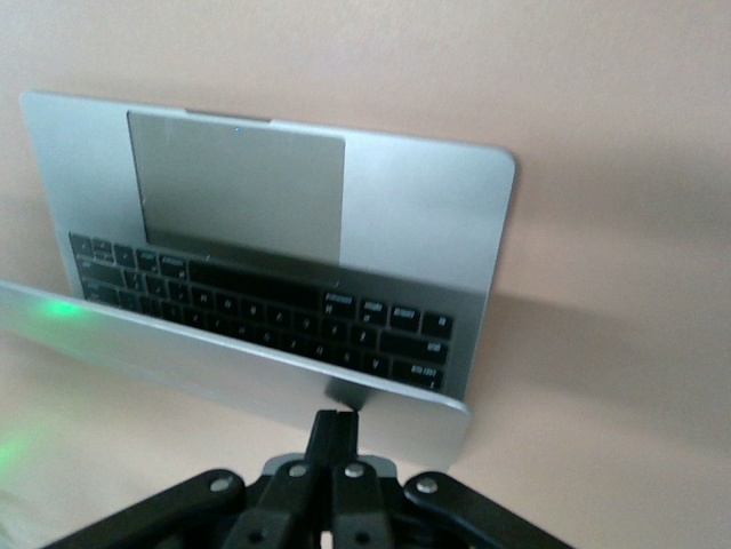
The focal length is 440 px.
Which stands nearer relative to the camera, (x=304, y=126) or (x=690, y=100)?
(x=690, y=100)

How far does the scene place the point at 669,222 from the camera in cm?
20.2

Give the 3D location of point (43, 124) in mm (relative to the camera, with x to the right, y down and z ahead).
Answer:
(-206, -97, 278)

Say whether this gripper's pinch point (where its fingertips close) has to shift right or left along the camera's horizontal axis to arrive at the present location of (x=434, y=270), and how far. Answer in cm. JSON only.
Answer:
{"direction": "right", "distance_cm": 4.6}

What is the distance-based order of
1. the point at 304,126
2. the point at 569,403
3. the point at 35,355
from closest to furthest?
the point at 304,126, the point at 569,403, the point at 35,355

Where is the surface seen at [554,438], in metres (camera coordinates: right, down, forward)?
(0.114, 0.099, 0.269)

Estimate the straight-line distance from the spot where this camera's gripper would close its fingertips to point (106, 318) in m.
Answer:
0.11

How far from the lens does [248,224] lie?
0.26m

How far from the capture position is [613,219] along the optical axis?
0.21 metres

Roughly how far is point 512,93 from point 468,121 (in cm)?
2.2

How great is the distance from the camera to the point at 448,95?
20.7 cm

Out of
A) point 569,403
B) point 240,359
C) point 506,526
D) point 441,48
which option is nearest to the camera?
point 506,526

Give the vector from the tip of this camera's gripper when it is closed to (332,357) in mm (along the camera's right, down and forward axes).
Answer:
(-12, -8, 119)

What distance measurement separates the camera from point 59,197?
0.980ft

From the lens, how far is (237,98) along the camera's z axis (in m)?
0.24

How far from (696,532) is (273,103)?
1.157 feet

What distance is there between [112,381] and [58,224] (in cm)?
14.3

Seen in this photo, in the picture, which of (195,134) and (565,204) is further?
(195,134)

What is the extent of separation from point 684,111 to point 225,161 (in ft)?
0.73

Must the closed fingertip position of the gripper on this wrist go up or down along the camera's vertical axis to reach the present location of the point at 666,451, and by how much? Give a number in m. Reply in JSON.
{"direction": "down", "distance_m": 0.040}

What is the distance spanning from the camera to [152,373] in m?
0.21

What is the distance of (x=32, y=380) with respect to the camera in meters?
0.41

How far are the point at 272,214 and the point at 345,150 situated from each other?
0.193 ft

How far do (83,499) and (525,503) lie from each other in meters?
0.47

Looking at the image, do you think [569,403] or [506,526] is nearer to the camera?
[506,526]

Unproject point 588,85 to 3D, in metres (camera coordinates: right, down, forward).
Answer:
(0.095, -0.082, 0.189)

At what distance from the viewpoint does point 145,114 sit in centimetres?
25.3
